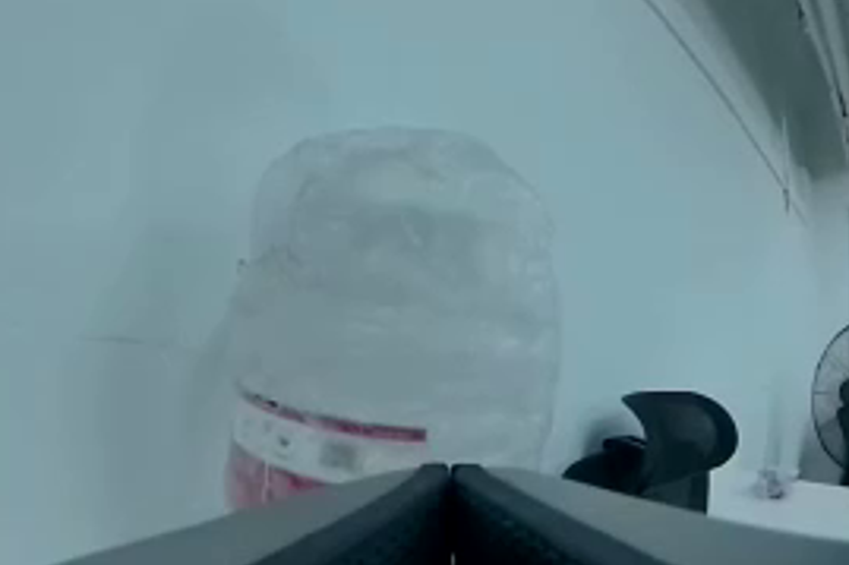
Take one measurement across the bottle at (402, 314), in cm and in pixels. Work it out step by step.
True size ≈ 22.9 cm
Endpoints: (228, 318), (559, 312)
Apparent size = √((559 - 228)² + (318 - 312)²) = 331 px
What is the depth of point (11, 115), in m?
0.309
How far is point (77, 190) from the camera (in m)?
0.345
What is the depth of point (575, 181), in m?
0.842
